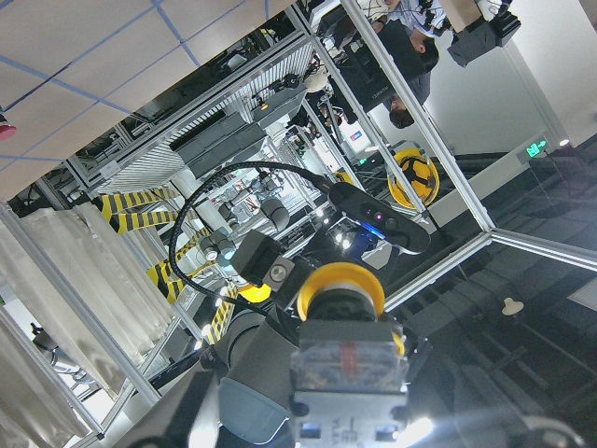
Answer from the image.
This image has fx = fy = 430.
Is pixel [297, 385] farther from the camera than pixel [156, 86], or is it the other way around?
pixel [156, 86]

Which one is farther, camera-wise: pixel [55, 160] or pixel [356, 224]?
pixel [55, 160]

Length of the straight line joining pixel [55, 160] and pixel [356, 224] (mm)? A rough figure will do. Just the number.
1062

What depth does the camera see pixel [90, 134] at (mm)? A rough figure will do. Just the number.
1152

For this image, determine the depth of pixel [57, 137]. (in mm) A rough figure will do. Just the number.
1033

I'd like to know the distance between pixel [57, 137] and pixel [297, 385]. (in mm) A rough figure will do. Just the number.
1069

